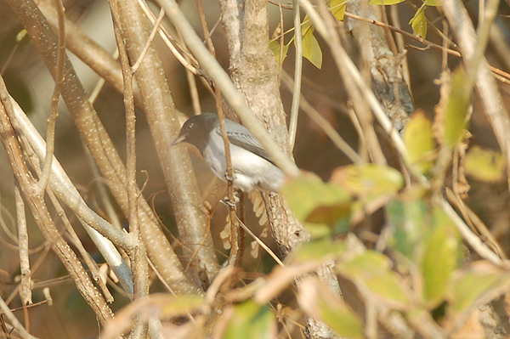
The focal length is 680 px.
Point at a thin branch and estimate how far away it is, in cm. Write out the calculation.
Position in the image: (23, 249)
Endpoints: (16, 183), (26, 303)
Span in the image = sqrt((26 - 16)**2 + (303 - 183)**2) = 120 px
True span ~ 12.5 cm
Depth = focal length * true span / span in the image = 680 * 12.5 / 120 = 70.8 cm
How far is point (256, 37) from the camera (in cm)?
75.2
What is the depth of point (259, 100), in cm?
78.9
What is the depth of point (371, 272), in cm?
42.1
